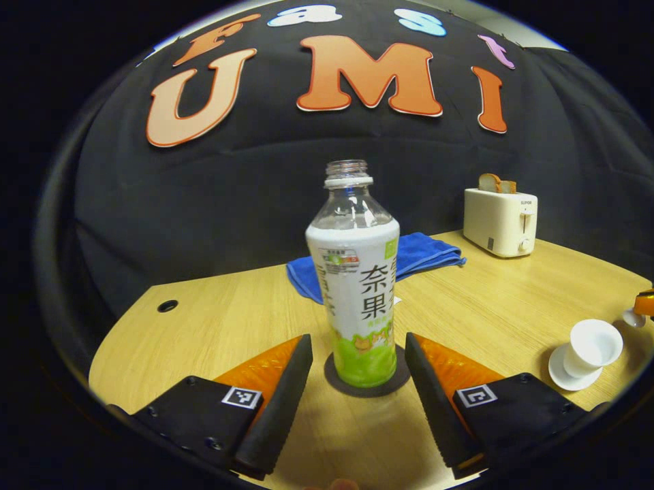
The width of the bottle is 4.8 centimetres.
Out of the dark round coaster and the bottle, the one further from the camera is the dark round coaster.
